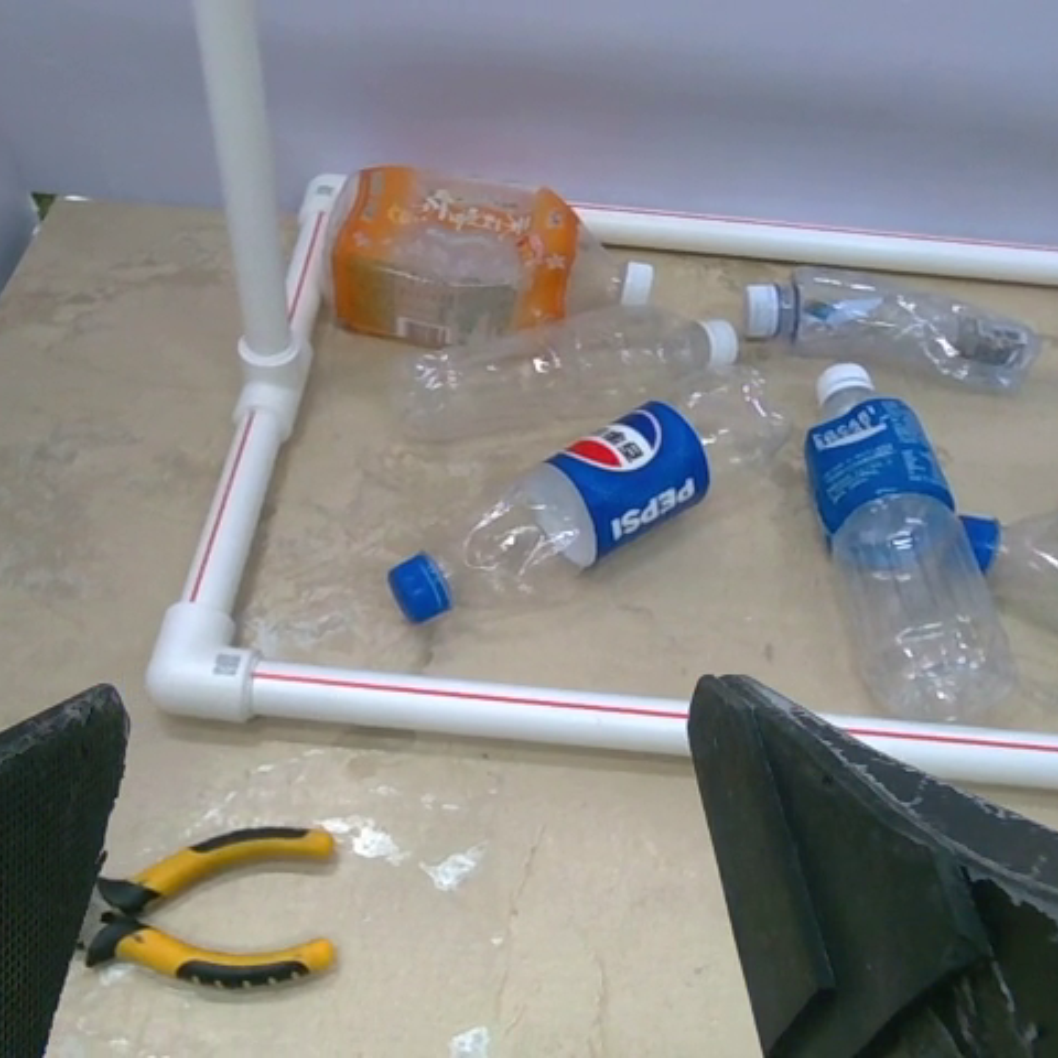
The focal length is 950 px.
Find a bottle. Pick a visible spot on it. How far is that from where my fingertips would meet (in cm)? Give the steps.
Where the fingertips would meet: at (425, 691), depth ≈ 14.8 cm
Bottle: at (931, 649), depth ≈ 43.7 cm
Forward = object depth − fingertip depth = 43.7 − 14.8 = 28.9 cm
Right of the fingertips ≈ 21.9 cm
Down from the fingertips ≈ 2.9 cm
Distance = √(forward² + right² + down²) = √(28.9² + 21.9² + 2.9²) = 36.4 cm
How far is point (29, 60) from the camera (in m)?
0.61
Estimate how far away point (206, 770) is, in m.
0.43
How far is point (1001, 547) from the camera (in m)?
0.49
